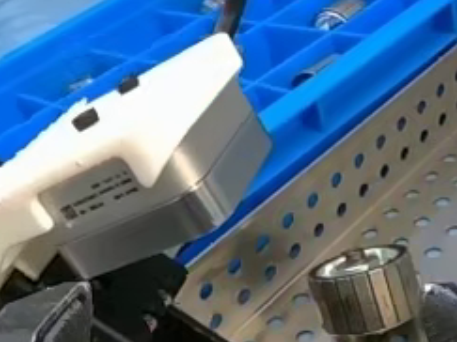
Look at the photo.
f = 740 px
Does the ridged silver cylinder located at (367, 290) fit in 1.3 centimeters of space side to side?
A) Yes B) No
B)
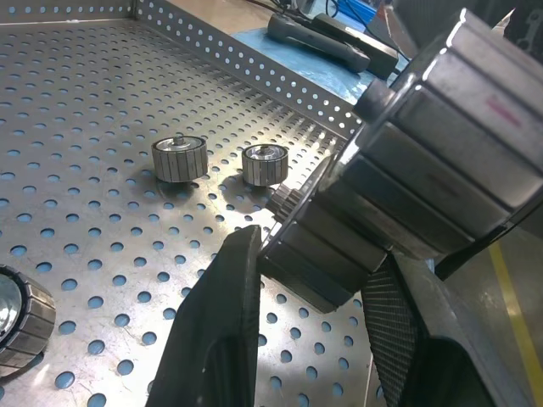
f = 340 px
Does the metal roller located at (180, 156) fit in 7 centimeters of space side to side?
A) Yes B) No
A)
